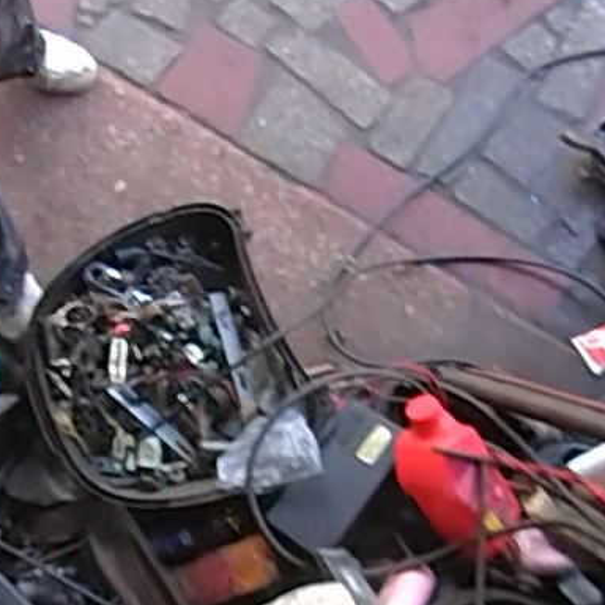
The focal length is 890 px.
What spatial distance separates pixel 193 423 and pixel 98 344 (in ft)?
0.569

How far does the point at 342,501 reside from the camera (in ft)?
3.816

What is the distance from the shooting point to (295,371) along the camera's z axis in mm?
1231

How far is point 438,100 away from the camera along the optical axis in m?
1.623

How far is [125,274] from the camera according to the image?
126.5 cm

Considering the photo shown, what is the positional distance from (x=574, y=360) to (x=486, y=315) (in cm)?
14.9

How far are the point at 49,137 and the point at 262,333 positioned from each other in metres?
0.503

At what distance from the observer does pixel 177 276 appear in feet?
4.206

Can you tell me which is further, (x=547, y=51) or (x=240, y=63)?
(x=547, y=51)

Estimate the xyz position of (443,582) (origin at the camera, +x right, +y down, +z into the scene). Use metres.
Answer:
(0.178, 0.366, 1.195)

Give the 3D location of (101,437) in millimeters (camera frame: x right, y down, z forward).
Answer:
(-286, 192, 1232)

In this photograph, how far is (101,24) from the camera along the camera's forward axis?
60.69 inches

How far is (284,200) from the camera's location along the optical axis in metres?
1.467

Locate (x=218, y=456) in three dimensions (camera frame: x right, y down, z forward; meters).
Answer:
(-0.115, 0.206, 1.181)

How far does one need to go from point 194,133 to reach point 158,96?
96mm

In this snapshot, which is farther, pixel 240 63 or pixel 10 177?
pixel 240 63

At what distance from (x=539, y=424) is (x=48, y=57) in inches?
37.59

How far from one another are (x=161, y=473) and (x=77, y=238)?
423 millimetres

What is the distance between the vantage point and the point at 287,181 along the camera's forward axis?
1473mm

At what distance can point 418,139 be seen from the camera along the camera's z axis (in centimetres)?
156.1

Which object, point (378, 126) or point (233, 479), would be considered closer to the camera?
point (233, 479)

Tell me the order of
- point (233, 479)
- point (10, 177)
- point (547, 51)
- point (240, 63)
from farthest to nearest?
point (547, 51) > point (240, 63) > point (10, 177) > point (233, 479)

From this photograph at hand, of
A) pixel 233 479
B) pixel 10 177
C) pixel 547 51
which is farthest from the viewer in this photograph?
pixel 547 51
